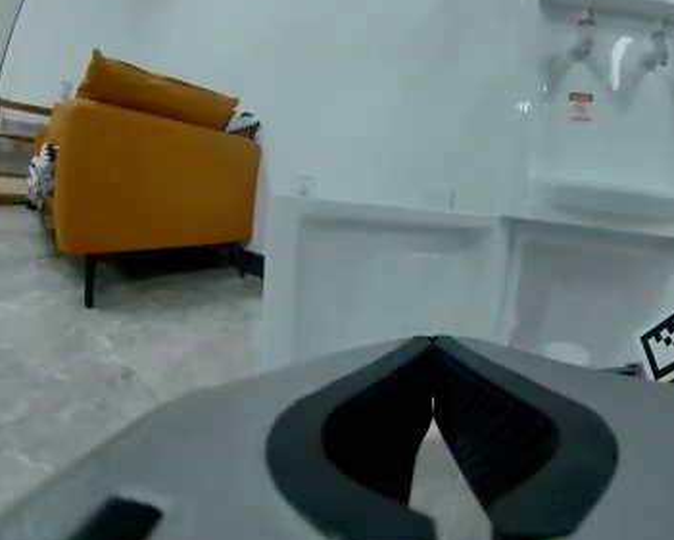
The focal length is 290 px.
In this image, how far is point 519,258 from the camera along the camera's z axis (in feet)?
1.166

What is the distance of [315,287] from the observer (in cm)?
33.4

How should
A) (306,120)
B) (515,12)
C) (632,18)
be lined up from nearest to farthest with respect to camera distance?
(632,18) → (515,12) → (306,120)

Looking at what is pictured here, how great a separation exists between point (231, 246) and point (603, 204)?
1.289 meters

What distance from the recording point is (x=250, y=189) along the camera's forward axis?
114.2cm

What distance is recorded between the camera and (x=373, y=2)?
2.402 feet

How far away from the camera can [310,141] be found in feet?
3.179

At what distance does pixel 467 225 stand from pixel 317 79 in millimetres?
875

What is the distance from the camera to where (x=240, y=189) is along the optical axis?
110.4 centimetres

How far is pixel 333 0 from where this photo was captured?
82.0 cm

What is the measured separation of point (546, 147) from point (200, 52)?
1.783 metres

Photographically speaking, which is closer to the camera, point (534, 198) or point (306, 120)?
point (534, 198)

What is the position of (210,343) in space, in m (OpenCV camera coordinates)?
(-0.315, 0.185, 0.754)

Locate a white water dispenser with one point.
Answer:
(611, 120)

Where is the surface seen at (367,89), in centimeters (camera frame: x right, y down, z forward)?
(7.0, -56.6, 80.7)

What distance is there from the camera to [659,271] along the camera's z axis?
24.8 cm

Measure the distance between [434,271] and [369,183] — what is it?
564 millimetres

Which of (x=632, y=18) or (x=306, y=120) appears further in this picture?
(x=306, y=120)
